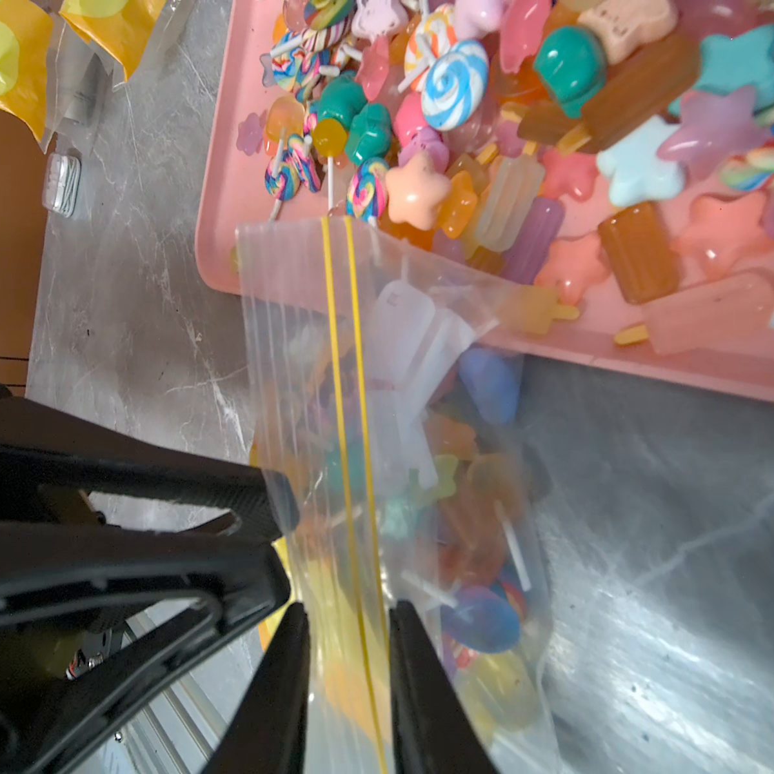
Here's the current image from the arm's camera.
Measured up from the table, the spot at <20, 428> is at 128 mm.
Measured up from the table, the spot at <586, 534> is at 0 mm.
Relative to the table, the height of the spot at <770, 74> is 17 mm.
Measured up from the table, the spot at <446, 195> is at 20 mm.
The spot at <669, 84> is 19 mm above the table.
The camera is 158 mm above the table.
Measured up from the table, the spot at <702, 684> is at 0 mm.
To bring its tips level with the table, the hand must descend 83 mm.
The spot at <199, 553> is 109 mm above the table.
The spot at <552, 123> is 19 mm above the table.
